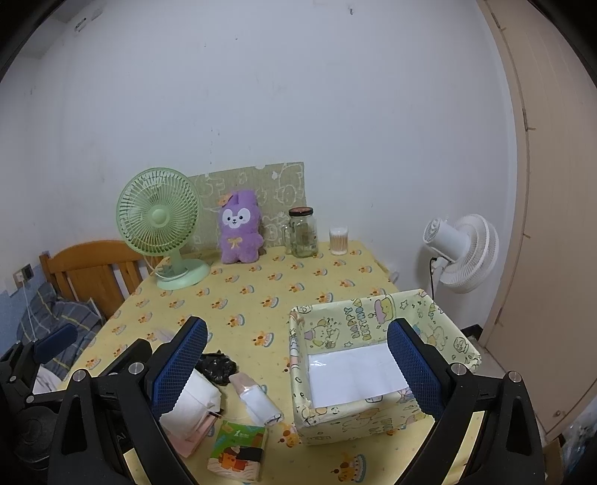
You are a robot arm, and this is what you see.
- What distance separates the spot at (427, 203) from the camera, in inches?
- Maybe 30.0 in.
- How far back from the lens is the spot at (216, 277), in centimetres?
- The depth is 62.1 cm.
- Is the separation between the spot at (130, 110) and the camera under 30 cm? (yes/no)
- No
